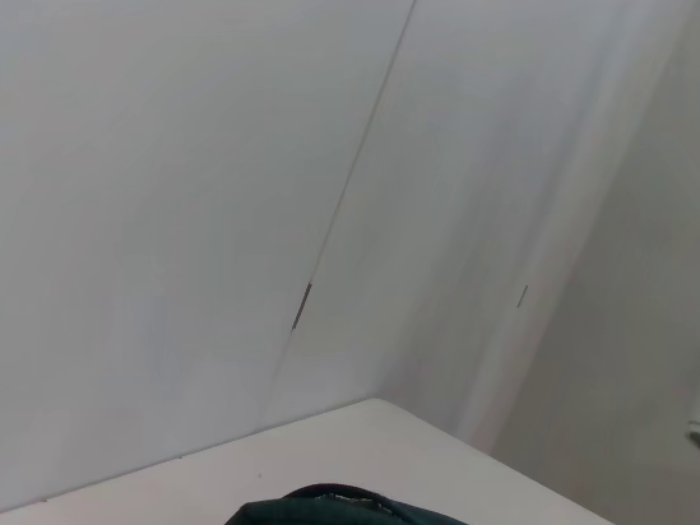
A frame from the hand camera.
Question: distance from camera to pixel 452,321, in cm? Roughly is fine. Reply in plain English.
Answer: Roughly 98 centimeters.

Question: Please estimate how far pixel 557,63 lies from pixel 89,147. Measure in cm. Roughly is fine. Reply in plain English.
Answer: Just about 66 centimeters.

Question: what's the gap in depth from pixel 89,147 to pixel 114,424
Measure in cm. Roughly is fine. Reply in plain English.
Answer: It's 11 centimeters deeper.

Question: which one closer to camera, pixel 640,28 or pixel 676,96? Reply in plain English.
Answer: Pixel 640,28, I think.

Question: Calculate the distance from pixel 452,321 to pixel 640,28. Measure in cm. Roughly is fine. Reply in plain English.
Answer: Somewhere around 54 centimeters.

